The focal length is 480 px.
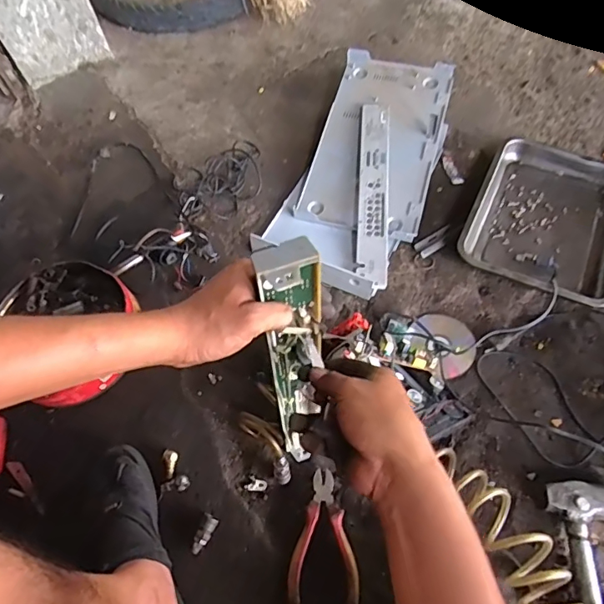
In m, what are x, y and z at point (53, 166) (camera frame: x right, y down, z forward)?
(-0.536, -0.293, 1.046)

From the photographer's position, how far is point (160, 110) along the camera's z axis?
110.3 centimetres

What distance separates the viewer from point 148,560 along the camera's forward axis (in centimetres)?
58.5

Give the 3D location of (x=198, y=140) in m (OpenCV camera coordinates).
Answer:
(-0.225, -0.350, 1.049)

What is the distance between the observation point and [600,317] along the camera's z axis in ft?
2.643

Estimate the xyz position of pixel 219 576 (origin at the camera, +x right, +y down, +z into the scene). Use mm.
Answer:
(-110, 365, 645)

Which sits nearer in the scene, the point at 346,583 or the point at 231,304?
the point at 231,304

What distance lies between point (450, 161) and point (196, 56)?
708 mm

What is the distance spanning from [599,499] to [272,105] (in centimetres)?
97.8

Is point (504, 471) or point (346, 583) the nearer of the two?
point (346, 583)

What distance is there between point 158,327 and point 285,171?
676 millimetres

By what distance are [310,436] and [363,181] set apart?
644 mm

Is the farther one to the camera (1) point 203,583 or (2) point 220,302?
(1) point 203,583

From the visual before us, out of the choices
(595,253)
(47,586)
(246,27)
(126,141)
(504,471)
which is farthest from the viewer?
(246,27)

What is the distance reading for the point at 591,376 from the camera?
75.7cm

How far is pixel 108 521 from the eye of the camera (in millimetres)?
623

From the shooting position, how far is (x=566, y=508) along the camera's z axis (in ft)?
2.077

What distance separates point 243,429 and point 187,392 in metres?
0.112

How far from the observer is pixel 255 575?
0.642 m

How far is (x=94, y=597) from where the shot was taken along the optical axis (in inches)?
17.00

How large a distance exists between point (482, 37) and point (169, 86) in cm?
78.2

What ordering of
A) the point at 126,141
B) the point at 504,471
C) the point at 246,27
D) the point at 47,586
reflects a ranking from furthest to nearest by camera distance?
the point at 246,27 > the point at 126,141 > the point at 504,471 > the point at 47,586

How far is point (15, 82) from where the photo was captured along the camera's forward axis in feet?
3.764
